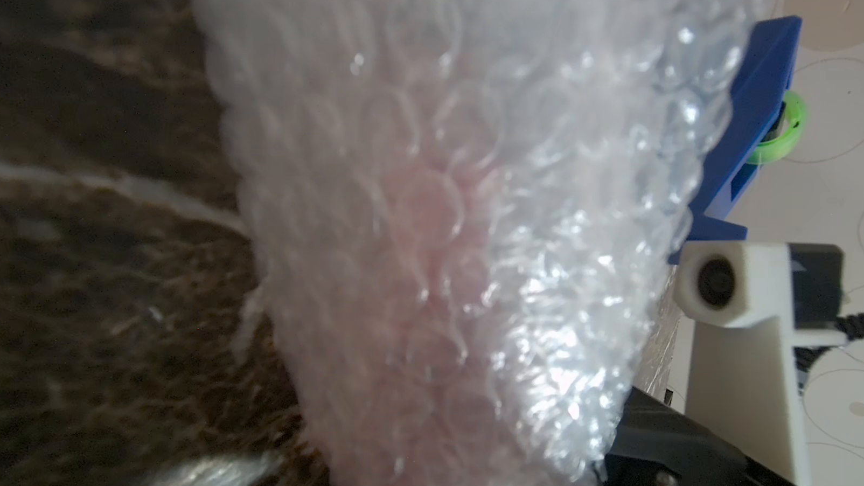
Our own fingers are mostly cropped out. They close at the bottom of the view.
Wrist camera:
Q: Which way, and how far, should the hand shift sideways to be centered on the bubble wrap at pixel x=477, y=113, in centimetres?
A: 0.3 centimetres to the right
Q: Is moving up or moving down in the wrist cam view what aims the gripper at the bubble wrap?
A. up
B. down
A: A
